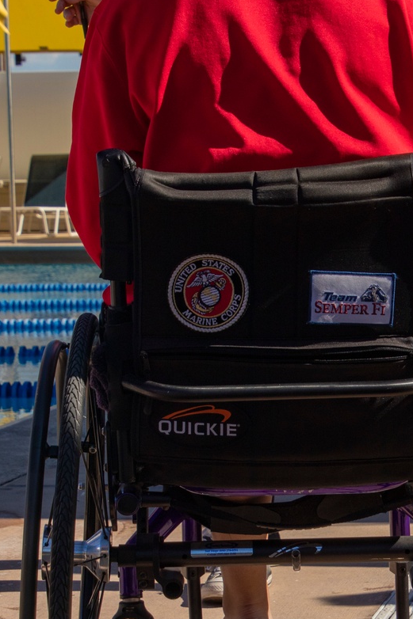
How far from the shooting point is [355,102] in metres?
1.99

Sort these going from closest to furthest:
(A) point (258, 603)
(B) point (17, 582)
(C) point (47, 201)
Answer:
(A) point (258, 603) → (B) point (17, 582) → (C) point (47, 201)

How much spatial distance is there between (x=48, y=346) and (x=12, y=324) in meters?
7.24

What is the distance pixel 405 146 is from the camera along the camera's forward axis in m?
2.05

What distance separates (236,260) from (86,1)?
42.0 inches

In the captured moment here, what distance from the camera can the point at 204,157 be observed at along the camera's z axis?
2.02m

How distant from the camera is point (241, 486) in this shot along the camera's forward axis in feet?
6.34

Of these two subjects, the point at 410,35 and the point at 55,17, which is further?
the point at 55,17

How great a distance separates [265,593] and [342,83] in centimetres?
107

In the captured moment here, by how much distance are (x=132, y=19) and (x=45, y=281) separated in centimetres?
1043

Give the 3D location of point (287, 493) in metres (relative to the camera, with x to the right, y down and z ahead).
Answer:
(0.14, 0.32, 2.03)

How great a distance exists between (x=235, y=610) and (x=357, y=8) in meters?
1.22

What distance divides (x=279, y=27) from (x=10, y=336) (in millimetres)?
7208

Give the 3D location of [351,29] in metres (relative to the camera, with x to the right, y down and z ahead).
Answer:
(0.25, -0.48, 1.99)

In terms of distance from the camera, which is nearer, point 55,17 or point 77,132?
point 77,132

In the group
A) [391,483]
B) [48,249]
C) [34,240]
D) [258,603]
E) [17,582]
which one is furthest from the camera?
[34,240]

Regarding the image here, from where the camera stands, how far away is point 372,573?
321 cm

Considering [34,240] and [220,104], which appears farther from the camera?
[34,240]

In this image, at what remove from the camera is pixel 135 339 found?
1892 millimetres

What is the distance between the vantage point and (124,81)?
6.86 ft

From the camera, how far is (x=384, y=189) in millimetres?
1818

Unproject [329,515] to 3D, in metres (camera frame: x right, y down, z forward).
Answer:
(0.22, 0.36, 2.05)

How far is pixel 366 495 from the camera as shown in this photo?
207 centimetres
